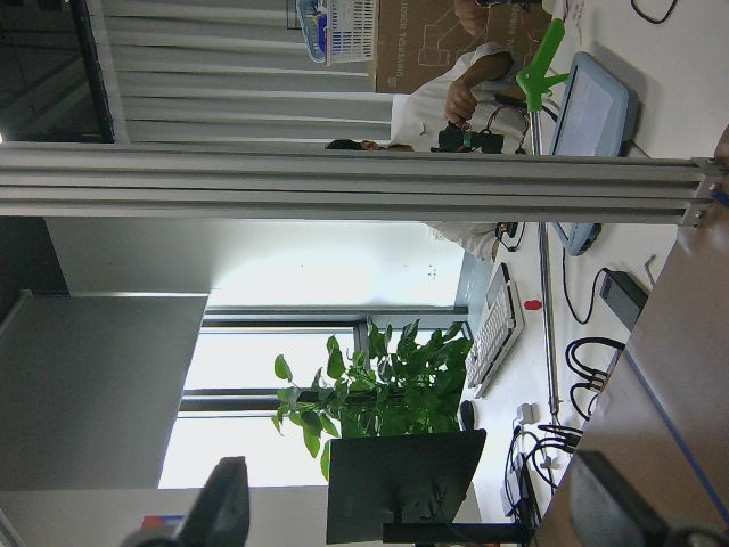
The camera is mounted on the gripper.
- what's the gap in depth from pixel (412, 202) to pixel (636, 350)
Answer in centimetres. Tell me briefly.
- The range offset of pixel (636, 350) beyond pixel (412, 202) is 15.9 centimeters.
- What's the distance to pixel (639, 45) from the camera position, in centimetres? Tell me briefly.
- Measured from the camera, pixel (639, 45) is 78.3 centimeters away.
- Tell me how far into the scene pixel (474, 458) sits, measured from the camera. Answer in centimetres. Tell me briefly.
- The z-distance from the camera to pixel (474, 458) is 111.5 centimeters.
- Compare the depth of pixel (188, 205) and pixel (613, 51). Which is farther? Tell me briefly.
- Of pixel (188, 205) and pixel (613, 51), the more remote from the camera is pixel (613, 51).
